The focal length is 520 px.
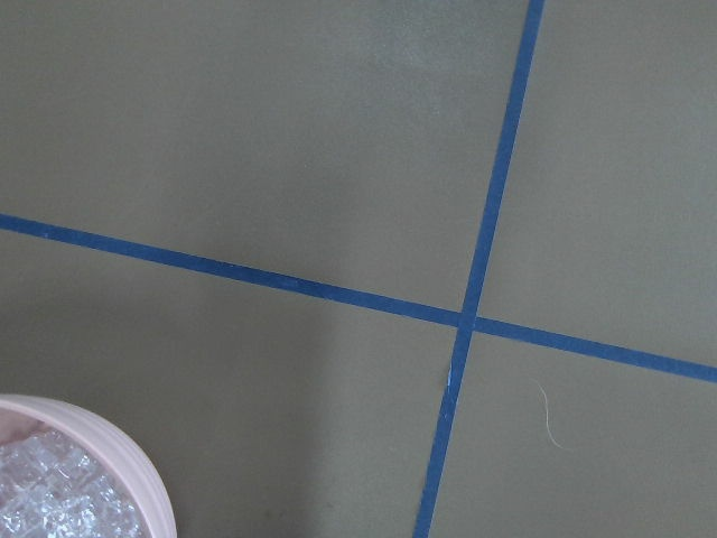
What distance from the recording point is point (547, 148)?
35.0 cm

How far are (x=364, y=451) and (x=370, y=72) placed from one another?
25.5 cm

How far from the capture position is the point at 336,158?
1.148 ft

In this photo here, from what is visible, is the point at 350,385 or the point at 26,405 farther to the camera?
the point at 350,385

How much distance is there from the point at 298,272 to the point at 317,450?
119 mm

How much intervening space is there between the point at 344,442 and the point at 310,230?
0.472 feet

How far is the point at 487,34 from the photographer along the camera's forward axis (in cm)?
35.1

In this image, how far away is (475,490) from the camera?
0.346 metres

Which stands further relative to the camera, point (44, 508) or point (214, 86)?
point (214, 86)

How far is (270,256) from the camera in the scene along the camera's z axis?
349 millimetres

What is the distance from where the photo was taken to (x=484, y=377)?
1.139ft

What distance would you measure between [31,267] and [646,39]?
1.460 ft

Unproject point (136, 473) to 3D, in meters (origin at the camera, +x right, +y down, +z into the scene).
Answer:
(-0.116, 0.107, 0.268)

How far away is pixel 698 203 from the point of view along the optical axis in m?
0.349

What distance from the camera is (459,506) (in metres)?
0.346

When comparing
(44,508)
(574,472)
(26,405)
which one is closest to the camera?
(26,405)

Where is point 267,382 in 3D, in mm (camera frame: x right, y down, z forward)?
(-62, 77, 348)

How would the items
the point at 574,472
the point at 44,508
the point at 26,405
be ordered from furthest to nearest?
the point at 574,472 > the point at 44,508 > the point at 26,405

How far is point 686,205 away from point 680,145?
4.1cm

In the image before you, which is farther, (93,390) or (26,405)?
(93,390)

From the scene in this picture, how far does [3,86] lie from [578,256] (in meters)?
0.407

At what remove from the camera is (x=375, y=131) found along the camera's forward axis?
35.0 cm

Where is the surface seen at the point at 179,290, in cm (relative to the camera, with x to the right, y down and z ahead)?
(-12.1, 1.6, 34.9)
